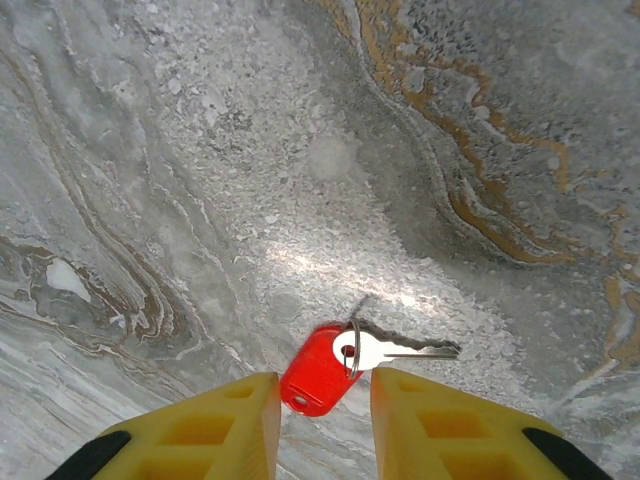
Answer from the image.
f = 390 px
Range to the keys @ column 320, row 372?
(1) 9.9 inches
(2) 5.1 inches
2
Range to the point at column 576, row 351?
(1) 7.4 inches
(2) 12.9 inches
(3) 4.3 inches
3
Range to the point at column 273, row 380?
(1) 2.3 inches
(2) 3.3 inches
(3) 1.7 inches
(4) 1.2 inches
2
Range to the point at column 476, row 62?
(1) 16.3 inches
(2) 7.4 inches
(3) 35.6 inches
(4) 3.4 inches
4
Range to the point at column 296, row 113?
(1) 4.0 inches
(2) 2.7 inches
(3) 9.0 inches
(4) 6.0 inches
1
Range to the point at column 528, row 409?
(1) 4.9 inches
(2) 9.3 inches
1
